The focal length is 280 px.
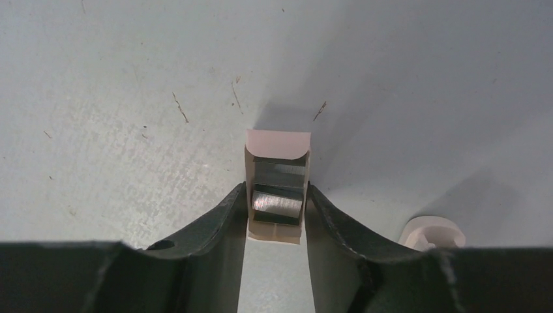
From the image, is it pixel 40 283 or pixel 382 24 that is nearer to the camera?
pixel 40 283

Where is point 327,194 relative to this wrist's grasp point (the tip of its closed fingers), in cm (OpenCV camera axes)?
(2.7, 0.4, 0.2)

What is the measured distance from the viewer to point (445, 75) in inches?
4.65

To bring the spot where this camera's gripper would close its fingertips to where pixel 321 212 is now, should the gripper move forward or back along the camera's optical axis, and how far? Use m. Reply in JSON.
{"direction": "back", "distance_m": 0.050}

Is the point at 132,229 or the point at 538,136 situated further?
the point at 132,229

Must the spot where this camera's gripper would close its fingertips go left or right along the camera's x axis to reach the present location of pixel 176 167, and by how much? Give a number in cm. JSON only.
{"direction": "left", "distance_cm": 5.4}

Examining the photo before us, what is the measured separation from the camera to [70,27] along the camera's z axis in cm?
12.3

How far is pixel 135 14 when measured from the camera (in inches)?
4.66

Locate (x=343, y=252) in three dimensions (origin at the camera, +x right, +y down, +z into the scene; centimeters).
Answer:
(1.5, 2.2, 6.3)

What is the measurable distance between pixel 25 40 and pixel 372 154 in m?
0.170

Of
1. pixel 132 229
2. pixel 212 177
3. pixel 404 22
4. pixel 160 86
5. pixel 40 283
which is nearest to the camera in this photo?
pixel 40 283

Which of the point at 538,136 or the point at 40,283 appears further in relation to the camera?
the point at 538,136

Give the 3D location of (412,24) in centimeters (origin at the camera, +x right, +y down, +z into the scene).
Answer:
(5.3, -5.2, 11.1)

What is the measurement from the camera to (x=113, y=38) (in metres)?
0.124

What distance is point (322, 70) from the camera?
122mm

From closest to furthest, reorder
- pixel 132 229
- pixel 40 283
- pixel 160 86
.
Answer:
pixel 40 283, pixel 160 86, pixel 132 229

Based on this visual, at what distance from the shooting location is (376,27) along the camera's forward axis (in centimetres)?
11.2

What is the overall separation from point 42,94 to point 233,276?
134mm

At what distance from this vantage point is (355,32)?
0.373 feet

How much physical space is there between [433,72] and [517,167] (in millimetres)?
66

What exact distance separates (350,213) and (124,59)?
0.449 feet

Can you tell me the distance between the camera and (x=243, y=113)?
0.441 ft

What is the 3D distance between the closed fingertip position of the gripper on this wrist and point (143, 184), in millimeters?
77

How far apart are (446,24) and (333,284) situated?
0.107 m

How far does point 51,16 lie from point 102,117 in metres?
0.047

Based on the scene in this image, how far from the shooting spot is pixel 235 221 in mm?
91

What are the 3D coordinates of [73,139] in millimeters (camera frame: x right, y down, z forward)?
(-111, -9, 150)
